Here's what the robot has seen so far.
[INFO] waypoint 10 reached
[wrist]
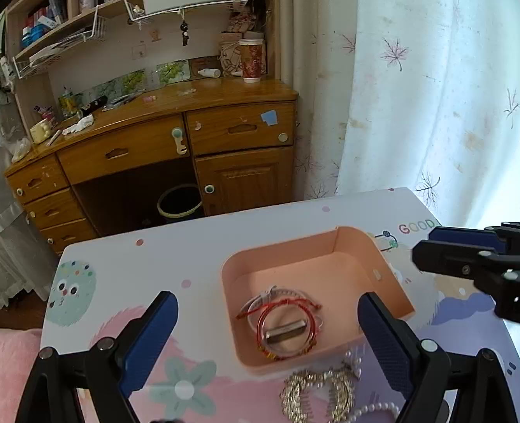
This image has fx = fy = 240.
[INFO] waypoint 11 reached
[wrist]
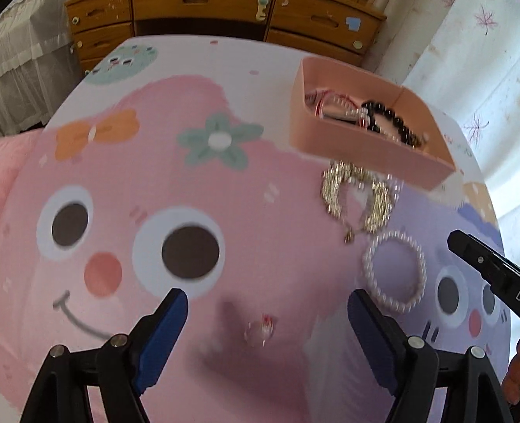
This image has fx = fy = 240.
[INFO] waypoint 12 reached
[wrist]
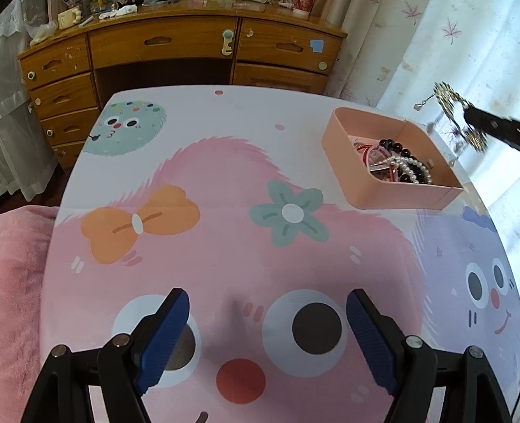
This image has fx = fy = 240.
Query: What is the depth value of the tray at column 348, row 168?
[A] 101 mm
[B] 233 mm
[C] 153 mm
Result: [B] 233 mm
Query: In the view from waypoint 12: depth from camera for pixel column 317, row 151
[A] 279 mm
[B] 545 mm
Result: [A] 279 mm
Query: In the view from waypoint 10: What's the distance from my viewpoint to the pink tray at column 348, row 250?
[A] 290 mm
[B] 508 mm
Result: [A] 290 mm
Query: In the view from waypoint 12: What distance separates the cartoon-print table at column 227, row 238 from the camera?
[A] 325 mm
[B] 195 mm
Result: [B] 195 mm
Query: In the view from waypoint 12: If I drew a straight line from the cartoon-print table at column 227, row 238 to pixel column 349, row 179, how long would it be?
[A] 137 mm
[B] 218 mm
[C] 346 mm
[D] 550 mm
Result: [A] 137 mm
